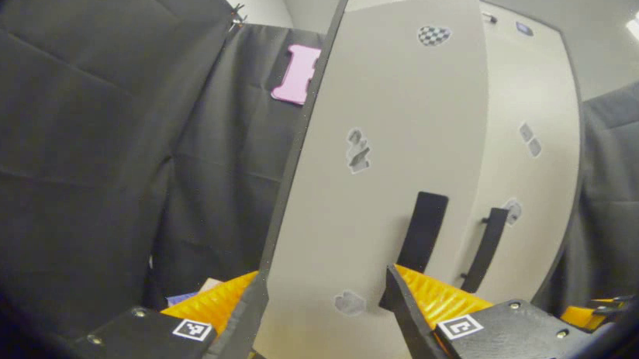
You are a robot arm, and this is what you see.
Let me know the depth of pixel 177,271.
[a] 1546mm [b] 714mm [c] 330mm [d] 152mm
[b] 714mm
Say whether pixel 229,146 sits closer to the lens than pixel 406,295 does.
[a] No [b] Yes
[a] No
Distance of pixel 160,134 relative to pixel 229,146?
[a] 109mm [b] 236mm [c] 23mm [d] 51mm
[b] 236mm
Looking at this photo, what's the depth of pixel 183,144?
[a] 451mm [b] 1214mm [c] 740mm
[c] 740mm
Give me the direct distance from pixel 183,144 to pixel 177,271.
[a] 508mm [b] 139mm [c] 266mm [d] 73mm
[a] 508mm
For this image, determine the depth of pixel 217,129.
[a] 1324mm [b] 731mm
[b] 731mm
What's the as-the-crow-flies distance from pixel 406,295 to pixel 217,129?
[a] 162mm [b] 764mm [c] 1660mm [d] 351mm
[b] 764mm
